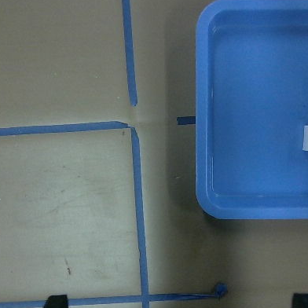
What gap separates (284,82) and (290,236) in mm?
201

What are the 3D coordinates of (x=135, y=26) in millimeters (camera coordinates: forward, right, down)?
(465, -23, -161)

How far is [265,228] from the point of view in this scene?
0.48 meters

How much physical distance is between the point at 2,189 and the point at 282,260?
0.39m

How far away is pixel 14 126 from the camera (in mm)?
477

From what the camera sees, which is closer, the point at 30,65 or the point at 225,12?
the point at 225,12

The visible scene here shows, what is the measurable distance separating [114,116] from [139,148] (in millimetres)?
52

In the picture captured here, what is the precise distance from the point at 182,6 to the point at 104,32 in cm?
10.3

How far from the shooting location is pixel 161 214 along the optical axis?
48.4 cm

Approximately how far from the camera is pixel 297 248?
48.5 cm

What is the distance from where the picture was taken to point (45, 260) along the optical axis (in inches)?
19.33

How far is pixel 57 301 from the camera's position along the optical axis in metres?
0.14

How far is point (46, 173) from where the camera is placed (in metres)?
0.48

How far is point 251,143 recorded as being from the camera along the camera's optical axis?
47.3 cm

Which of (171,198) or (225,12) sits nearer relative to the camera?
(225,12)

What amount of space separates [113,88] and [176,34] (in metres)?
0.10

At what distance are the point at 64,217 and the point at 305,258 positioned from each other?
0.33 m

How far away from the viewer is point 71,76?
471 mm

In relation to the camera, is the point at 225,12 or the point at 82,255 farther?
the point at 82,255

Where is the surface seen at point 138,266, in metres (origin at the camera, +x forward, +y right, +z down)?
(0.490, -0.021, 0.153)

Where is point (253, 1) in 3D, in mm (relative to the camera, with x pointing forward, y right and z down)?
(430, 115, -177)
